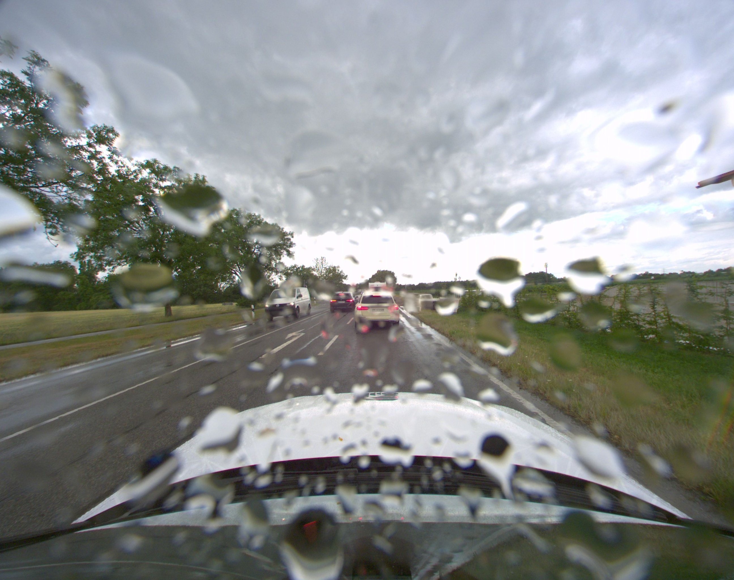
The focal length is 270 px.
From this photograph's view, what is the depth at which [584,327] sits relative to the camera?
9.84 metres

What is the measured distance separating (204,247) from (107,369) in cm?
1938

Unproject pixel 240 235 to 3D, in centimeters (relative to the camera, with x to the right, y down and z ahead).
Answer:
(-1522, -603, 3172)

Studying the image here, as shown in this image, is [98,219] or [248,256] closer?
[98,219]

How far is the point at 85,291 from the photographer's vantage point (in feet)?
237

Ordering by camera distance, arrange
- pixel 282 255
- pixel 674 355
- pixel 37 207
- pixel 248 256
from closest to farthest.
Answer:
1. pixel 674 355
2. pixel 37 207
3. pixel 248 256
4. pixel 282 255

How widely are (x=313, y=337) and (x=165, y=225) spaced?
15.2 metres

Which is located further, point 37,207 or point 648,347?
point 37,207

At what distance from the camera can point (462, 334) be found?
26.8 ft

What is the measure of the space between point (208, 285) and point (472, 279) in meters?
77.3

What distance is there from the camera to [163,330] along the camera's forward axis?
562 inches

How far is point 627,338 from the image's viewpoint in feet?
25.6

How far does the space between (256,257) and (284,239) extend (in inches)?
201

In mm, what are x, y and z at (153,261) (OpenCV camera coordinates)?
(-14738, -1801, 18476)

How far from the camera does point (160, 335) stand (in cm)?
1253

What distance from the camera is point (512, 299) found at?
1475 centimetres

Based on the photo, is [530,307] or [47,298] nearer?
[530,307]

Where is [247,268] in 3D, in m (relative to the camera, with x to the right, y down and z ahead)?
(-16.00, -2.55, 35.35)

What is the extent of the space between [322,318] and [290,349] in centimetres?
867

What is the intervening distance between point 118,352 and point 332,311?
1226cm

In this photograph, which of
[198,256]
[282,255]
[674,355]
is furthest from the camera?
[282,255]

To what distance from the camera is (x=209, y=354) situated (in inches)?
284

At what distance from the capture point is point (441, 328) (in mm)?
9970
